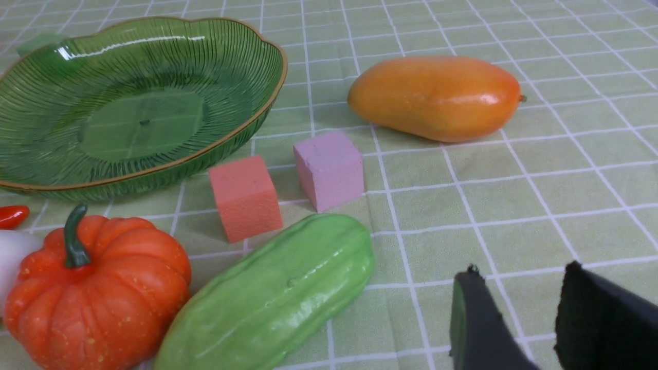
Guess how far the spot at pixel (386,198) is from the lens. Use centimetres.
31.5 centimetres
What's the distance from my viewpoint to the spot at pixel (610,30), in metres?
0.466 metres
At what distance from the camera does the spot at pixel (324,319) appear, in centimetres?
22.8 centimetres
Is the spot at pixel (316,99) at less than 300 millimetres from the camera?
no
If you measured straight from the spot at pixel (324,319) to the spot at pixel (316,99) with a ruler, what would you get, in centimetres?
23.4 centimetres
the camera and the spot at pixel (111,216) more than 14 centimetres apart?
yes
